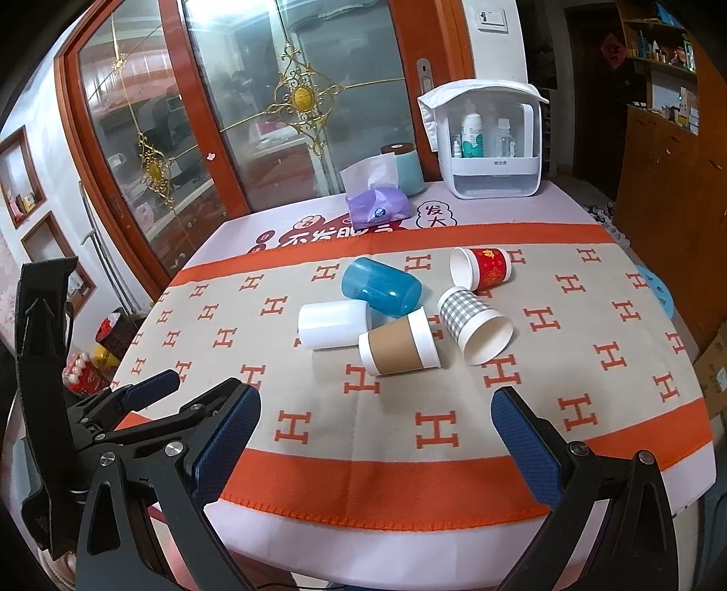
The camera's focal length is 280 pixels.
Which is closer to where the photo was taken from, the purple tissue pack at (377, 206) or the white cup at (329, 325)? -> The white cup.
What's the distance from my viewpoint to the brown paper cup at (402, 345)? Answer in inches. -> 12 in.
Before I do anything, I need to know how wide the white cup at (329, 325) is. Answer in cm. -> 6 cm.
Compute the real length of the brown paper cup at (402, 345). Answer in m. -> 0.09 m.
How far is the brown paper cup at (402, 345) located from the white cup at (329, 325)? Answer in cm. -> 11 cm.
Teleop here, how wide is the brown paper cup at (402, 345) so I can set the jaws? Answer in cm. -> 6 cm.
